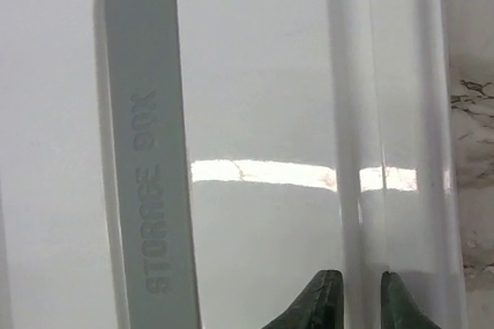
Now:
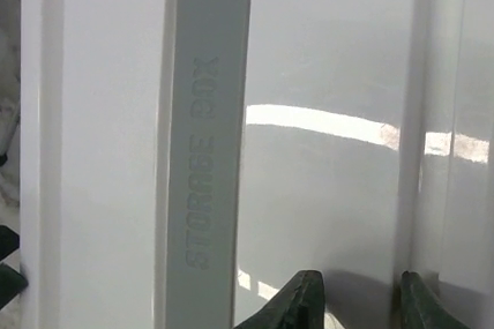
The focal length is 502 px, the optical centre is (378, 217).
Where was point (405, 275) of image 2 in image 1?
moved
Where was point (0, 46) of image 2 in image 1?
out of view
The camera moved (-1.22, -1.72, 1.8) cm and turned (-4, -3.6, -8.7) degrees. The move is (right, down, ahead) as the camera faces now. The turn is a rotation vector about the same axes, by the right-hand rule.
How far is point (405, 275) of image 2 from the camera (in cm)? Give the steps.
Match in image 1: it moved, so can't triangulate
Estimated depth ≈ 13.7 cm
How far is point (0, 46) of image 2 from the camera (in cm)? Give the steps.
Match in image 1: out of view, so can't triangulate
Estimated depth ≈ 46.5 cm
